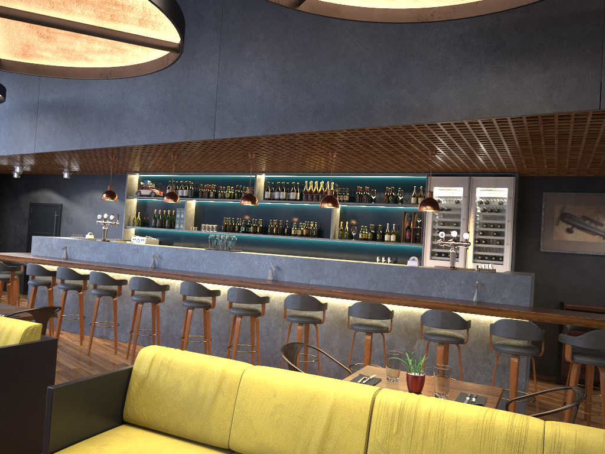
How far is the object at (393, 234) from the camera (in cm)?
793.4
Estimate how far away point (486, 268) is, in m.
5.456
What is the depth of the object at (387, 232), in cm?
797.5
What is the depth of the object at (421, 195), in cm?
777.9
